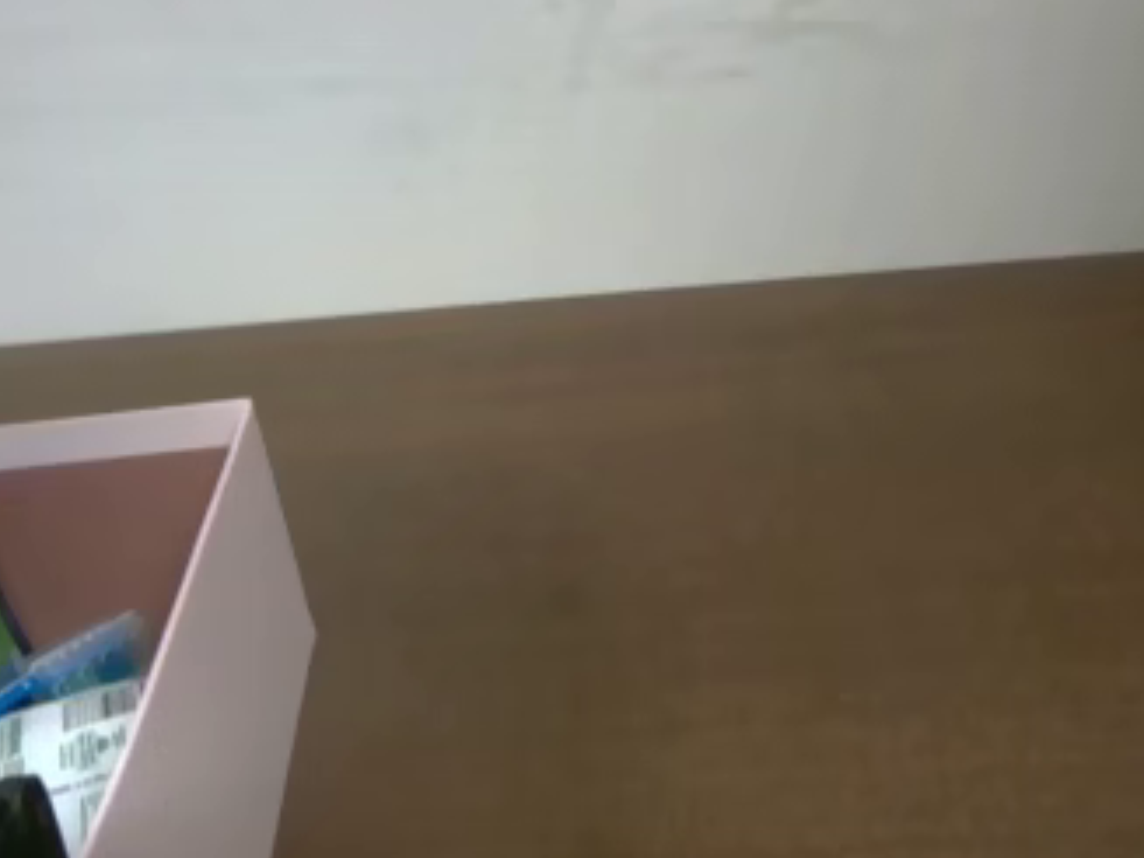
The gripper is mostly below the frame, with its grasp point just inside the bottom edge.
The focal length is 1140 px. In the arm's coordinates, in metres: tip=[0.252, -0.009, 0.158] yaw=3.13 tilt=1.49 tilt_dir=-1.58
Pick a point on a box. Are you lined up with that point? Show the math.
Box: at (120, 499)
Where the gripper would land if it went straight down: below the picture
Gap right in the picture ≈ -0.160 m
Gap up in the picture ≈ 0.228 m
Picture right, in the arm's axes = (cos(yaw), sin(yaw)) = (cos(3.13), sin(3.13)) = (-1.000, 0.012)
Picture up, in the arm's axes = (-sin(yaw), cos(yaw)) = (-0.012, -1.000)
Move = gap right × picture right + gap up × picture up = -0.160 × (-1.000, 0.012) + 0.228 × (-0.012, -1.000) = (0.157, -0.230) m
Goal = tip + move = (0.252, -0.009) + (0.157, -0.230) = (0.409, -0.239) m
Length of the move = √(0.157² + (-0.230)²) = 0.278 m
Lined up (within 0.02 m)? 0.278 ≥ 0.02, so no
